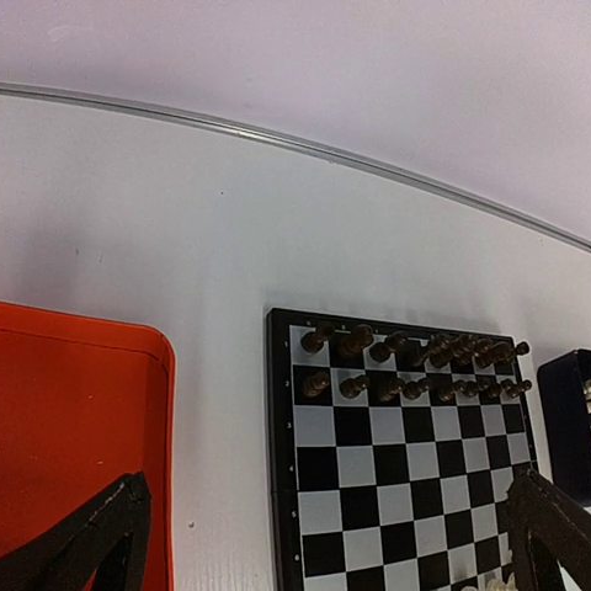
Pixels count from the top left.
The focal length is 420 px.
After going 0.2m forward, am I still short of the orange tray located at 60,399? (Y/N)
N

In order to align with the board located at 392,489, should the arm translate left or right?
Horizontally, the board located at 392,489 is offset from the gripper to the right.

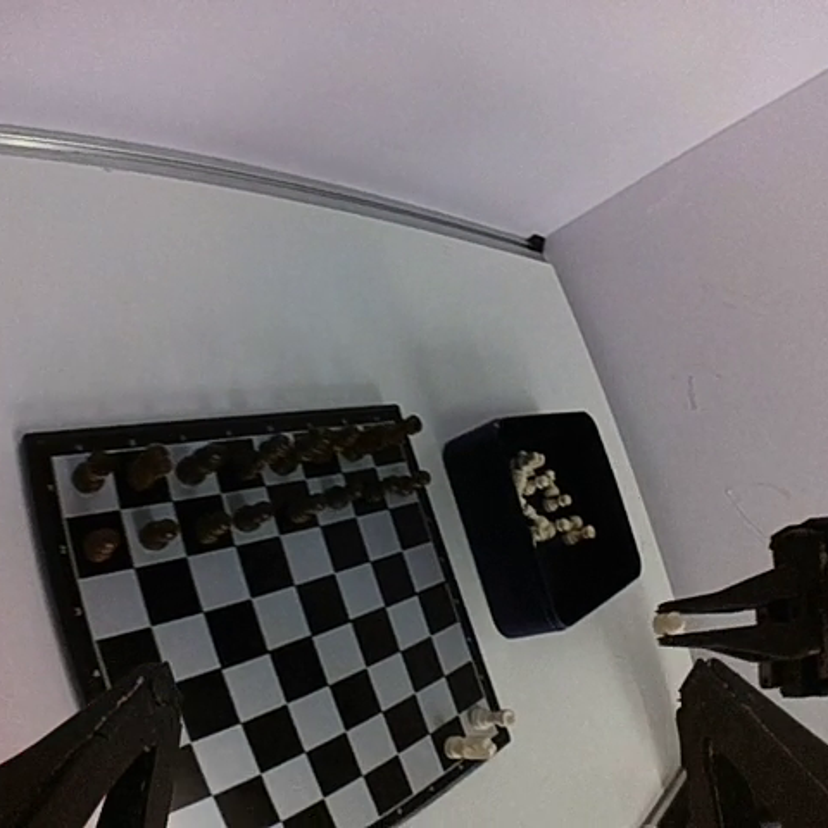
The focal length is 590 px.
After going 0.1m forward, am I still short of the board located at 318,642? (Y/N)
Y

In order to align with the board located at 318,642, should the arm translate left or right?
Horizontally, the board located at 318,642 is offset from the gripper to the left.

